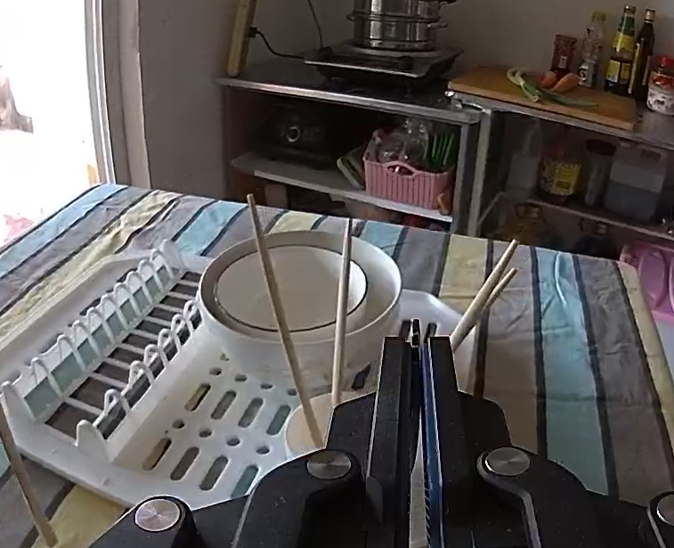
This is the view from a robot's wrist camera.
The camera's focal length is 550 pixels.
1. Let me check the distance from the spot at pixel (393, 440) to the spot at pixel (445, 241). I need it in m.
Roughly 0.55 m
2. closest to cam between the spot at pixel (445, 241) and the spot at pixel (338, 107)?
The spot at pixel (445, 241)
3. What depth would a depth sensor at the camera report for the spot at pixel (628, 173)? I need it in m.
Roughly 1.33 m
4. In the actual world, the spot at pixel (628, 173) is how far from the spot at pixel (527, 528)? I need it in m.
Roughly 1.51 m
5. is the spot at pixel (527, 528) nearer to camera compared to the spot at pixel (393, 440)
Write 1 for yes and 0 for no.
1
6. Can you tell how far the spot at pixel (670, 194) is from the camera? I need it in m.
Roughly 1.36 m
